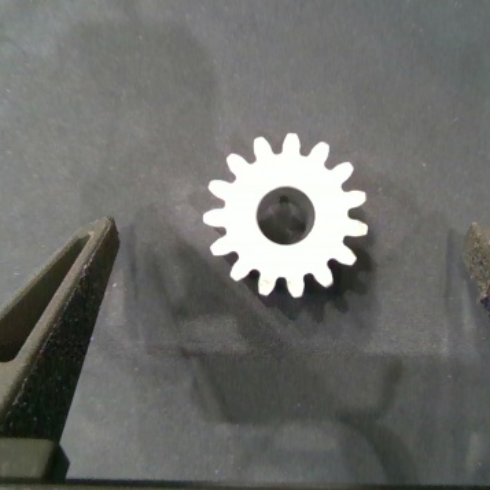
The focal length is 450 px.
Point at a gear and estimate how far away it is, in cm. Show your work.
Location: (288, 173)
Edges: (205, 222), (347, 210)
Apparent span = √((347 - 205)² + (222 - 210)²) = 143 px
Actual span ≈ 3.7 cm
Distance from the camera = focal length · actual span / apparent span = 450 · 3.7 / 143 = 11.6 cm
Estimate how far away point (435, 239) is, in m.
0.140
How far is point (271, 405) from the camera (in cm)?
14.0
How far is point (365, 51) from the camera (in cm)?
14.0
